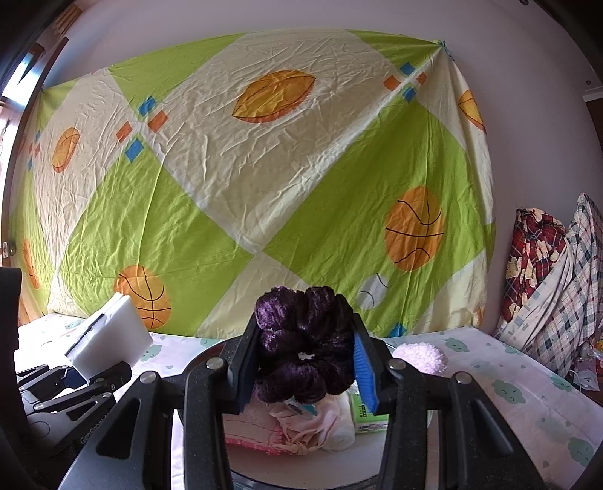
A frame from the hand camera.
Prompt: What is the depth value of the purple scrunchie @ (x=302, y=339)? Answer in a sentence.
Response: Looking through the camera, the purple scrunchie @ (x=302, y=339) is about 9.9 centimeters away.

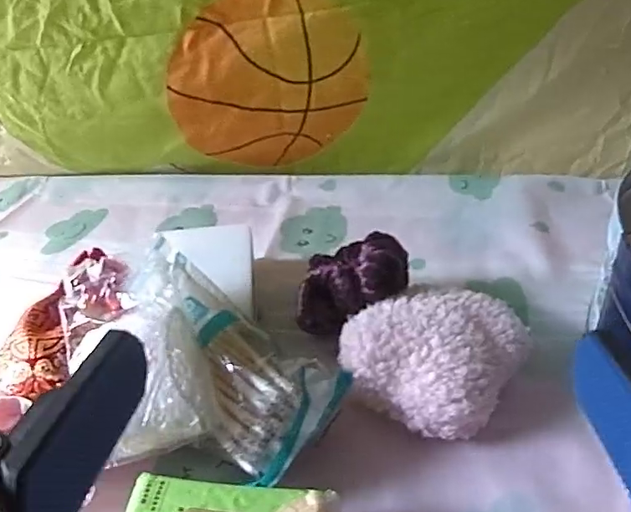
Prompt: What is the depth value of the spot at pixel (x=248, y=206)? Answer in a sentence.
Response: Looking through the camera, the spot at pixel (x=248, y=206) is about 37.7 centimeters away.

